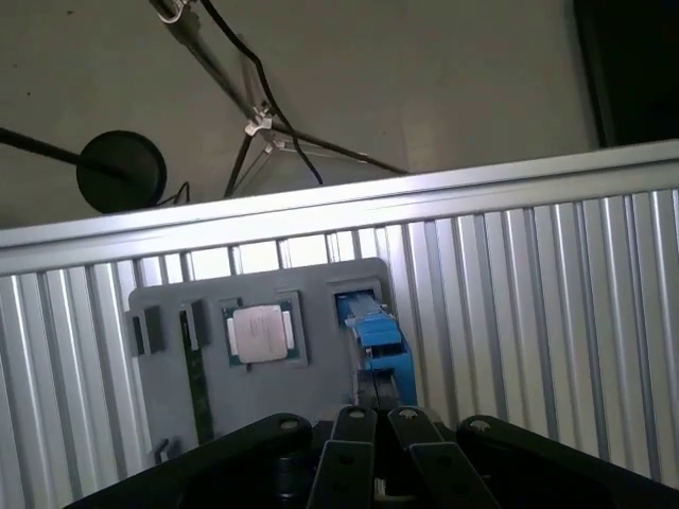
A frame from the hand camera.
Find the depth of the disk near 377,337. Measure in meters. Its depth is about 0.184 m.
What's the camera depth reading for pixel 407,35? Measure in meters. It's 1.184 m away.
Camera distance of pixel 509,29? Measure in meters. Roughly 1.187 m.
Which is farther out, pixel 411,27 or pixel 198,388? The more distant is pixel 411,27.
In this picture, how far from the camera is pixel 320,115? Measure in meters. Roughly 1.179 m.
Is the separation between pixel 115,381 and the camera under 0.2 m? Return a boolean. false
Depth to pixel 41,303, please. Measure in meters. Depth: 0.340 m.
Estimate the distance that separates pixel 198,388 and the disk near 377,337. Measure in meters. My estimate is 0.196 m.
